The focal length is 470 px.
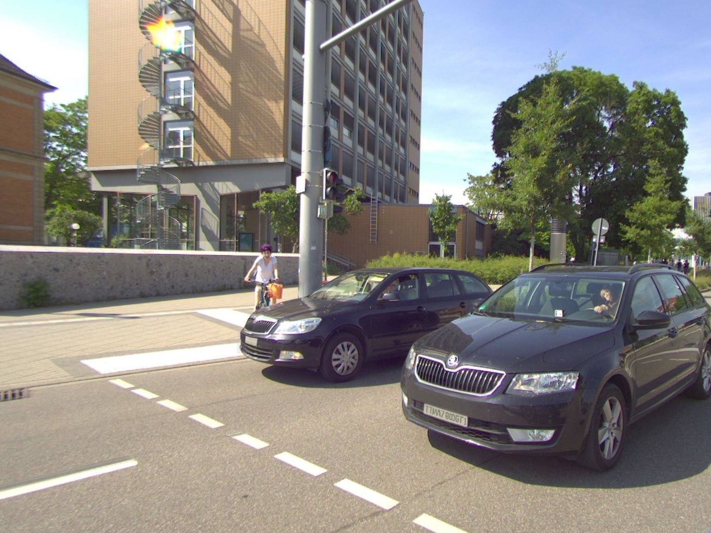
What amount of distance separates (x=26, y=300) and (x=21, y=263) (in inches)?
33.6

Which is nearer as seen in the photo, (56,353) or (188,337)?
(56,353)

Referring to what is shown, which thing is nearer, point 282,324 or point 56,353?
point 282,324

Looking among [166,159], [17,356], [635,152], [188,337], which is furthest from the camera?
[635,152]

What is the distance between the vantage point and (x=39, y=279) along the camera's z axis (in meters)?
11.6

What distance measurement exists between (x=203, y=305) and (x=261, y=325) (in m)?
7.09

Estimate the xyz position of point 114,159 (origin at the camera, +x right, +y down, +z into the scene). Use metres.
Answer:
(-19.00, -8.12, 37.76)

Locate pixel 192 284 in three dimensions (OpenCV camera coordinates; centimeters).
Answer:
(-542, 57, 1585)

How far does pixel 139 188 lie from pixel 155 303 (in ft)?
92.1

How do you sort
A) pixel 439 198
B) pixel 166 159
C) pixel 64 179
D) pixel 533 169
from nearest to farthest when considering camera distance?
pixel 533 169 < pixel 439 198 < pixel 166 159 < pixel 64 179

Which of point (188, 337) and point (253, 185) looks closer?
point (188, 337)

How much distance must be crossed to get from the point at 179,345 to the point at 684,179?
44450 millimetres

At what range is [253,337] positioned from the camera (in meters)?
6.29

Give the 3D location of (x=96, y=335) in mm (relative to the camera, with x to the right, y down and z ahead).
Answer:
(-4676, 1207, 8656)

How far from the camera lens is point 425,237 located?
34113mm

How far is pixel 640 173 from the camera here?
120 feet

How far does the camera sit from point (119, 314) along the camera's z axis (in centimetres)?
1071

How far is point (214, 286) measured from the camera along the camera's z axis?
16.7 metres

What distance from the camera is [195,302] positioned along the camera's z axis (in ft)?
43.0

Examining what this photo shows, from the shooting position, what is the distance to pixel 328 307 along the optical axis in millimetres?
6118

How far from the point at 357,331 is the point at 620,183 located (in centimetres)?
4155

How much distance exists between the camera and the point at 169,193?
34.8 meters

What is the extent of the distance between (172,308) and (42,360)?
194 inches
